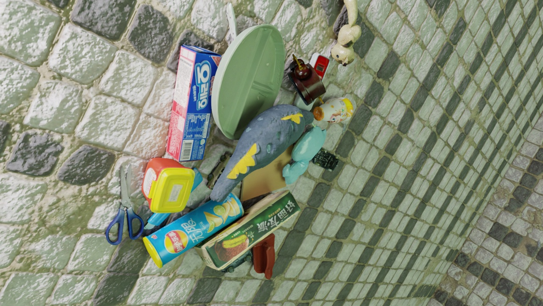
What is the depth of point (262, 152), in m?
0.763
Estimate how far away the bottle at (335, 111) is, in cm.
97.8
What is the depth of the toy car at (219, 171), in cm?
85.0
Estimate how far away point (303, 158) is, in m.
0.956
